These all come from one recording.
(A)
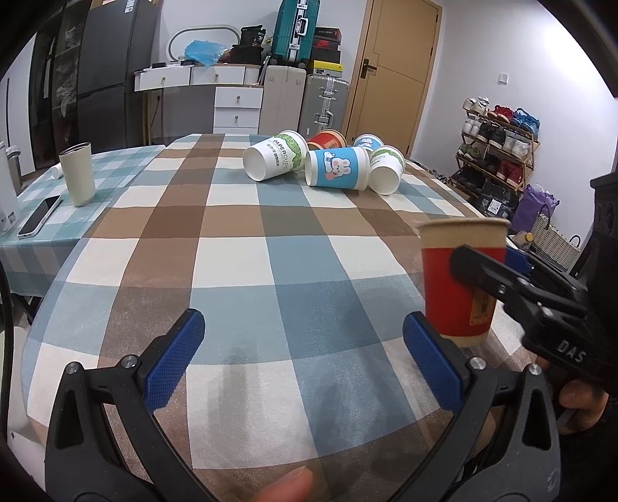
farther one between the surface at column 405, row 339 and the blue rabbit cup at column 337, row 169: The blue rabbit cup at column 337, row 169.
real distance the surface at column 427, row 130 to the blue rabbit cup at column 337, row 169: 2.728m.
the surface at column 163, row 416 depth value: 0.087m.
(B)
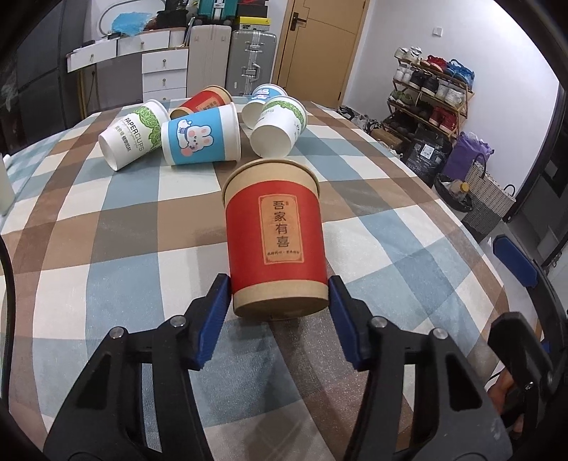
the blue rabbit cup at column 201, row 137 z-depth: 0.206m.
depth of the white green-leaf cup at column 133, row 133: 0.197m.
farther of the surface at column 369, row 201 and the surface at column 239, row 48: The surface at column 239, row 48.
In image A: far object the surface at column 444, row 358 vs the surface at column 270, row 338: The surface at column 270, row 338.
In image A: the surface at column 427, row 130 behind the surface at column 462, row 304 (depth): 2.181m.
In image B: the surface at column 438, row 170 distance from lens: 1.202m.
